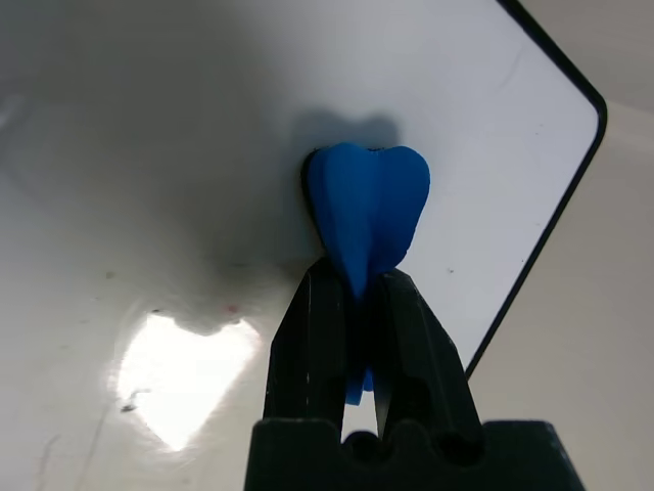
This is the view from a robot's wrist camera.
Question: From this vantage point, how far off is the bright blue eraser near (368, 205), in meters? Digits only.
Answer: 0.109

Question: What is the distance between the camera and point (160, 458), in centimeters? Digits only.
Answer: 13.1

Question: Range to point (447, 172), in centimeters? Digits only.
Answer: 14.6

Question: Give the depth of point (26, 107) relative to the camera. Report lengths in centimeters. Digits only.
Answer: 8.1

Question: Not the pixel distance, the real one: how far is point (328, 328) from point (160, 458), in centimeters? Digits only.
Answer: 8.5

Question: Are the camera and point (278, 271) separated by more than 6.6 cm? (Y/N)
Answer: Y

